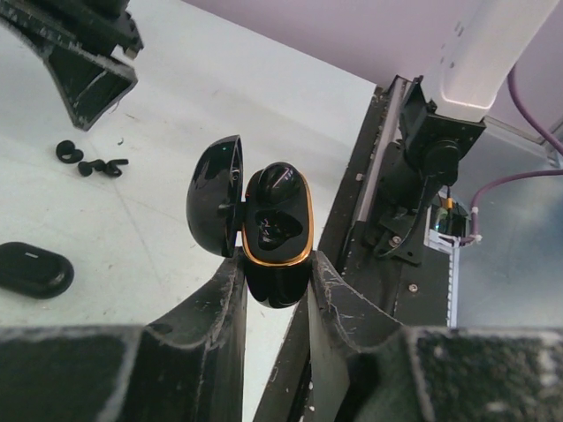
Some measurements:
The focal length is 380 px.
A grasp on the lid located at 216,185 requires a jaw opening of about 1.6 cm.
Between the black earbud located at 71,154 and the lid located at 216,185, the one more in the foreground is the lid.
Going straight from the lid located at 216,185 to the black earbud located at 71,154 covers 35.7 cm.
